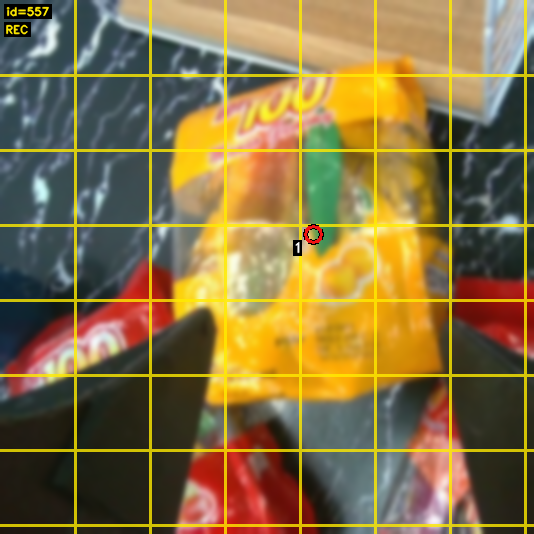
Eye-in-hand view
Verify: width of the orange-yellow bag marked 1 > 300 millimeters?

No

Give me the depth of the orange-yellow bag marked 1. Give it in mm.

It's 188 millimeters away.

